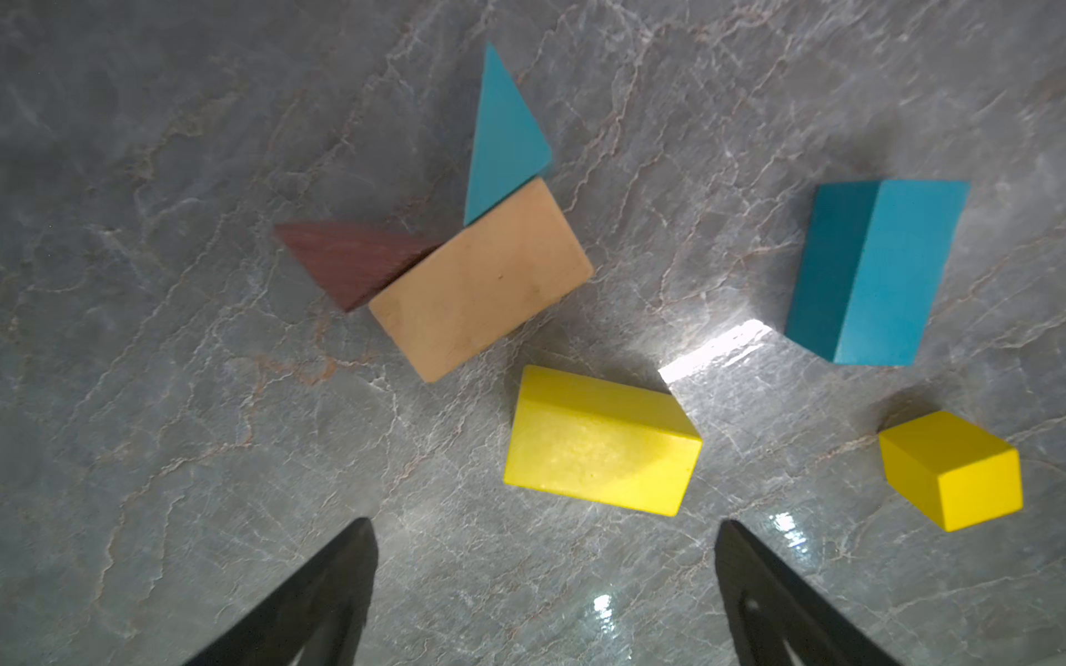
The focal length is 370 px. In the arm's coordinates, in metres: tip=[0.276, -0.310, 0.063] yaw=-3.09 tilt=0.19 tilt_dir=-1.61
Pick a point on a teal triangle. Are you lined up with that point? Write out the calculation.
Teal triangle: at (502, 139)
Where the gripper would land: (541, 484)
Offset right in the picture ≈ -0.008 m
Offset up in the picture ≈ 0.092 m
Picture right, in the arm's axes = (cos(yaw), sin(yaw)) = (cos(-3.09), sin(-3.09)) = (-0.999, -0.052)
Picture up, in the arm's axes = (-sin(yaw), cos(yaw)) = (0.052, -0.999)
Move = offset right × picture right + offset up × picture up = -0.008 × (-0.999, -0.052) + 0.092 × (0.052, -0.999) = (0.013, -0.091) m
Target = tip + move = (0.276, -0.310) + (0.013, -0.091) = (0.289, -0.401) m
Length of the move = √(0.013² + (-0.091)²) = 0.092 m
Lined up (within 0.02 m)? 0.092 ≥ 0.02, so no
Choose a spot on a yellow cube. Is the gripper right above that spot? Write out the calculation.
Yellow cube: at (951, 469)
Where the gripper would land: (541, 484)
Offset right in the picture ≈ 0.137 m
Offset up in the picture ≈ -0.002 m
Picture right, in the arm's axes = (cos(yaw), sin(yaw)) = (cos(-3.09), sin(-3.09)) = (-0.999, -0.052)
Picture up, in the arm's axes = (-sin(yaw), cos(yaw)) = (0.052, -0.999)
Move = offset right × picture right + offset up × picture up = 0.137 × (-0.999, -0.052) + (-0.002) × (0.052, -0.999) = (-0.137, -0.005) m
Target = tip + move = (0.276, -0.310) + (-0.137, -0.005) = (0.139, -0.315) m
Length of the move = √((-0.137)² + (-0.005)²) = 0.137 m
Lined up (within 0.02 m)? 0.137 ≥ 0.02, so no
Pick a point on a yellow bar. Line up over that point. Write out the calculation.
Yellow bar: at (600, 442)
Where the gripper would land: (541, 484)
Offset right in the picture ≈ 0.018 m
Offset up in the picture ≈ 0.013 m
Picture right, in the arm's axes = (cos(yaw), sin(yaw)) = (cos(-3.09), sin(-3.09)) = (-0.999, -0.052)
Picture up, in the arm's axes = (-sin(yaw), cos(yaw)) = (0.052, -0.999)
Move = offset right × picture right + offset up × picture up = 0.018 × (-0.999, -0.052) + 0.013 × (0.052, -0.999) = (-0.017, -0.014) m
Target = tip + move = (0.276, -0.310) + (-0.017, -0.014) = (0.259, -0.324) m
Length of the move = √((-0.017)² + (-0.014)²) = 0.022 m
Lined up to begin with (within 0.02 m)? 0.022 ≥ 0.02, so no
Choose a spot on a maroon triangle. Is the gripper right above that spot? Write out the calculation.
Maroon triangle: at (352, 262)
Where the gripper would land: (541, 484)
Offset right in the picture ≈ -0.050 m
Offset up in the picture ≈ 0.064 m
Picture right, in the arm's axes = (cos(yaw), sin(yaw)) = (cos(-3.09), sin(-3.09)) = (-0.999, -0.052)
Picture up, in the arm's axes = (-sin(yaw), cos(yaw)) = (0.052, -0.999)
Move = offset right × picture right + offset up × picture up = -0.050 × (-0.999, -0.052) + 0.064 × (0.052, -0.999) = (0.053, -0.061) m
Target = tip + move = (0.276, -0.310) + (0.053, -0.061) = (0.329, -0.371) m
Length of the move = √(0.053² + (-0.061)²) = 0.081 m
Lined up (within 0.02 m)? 0.081 ≥ 0.02, so no
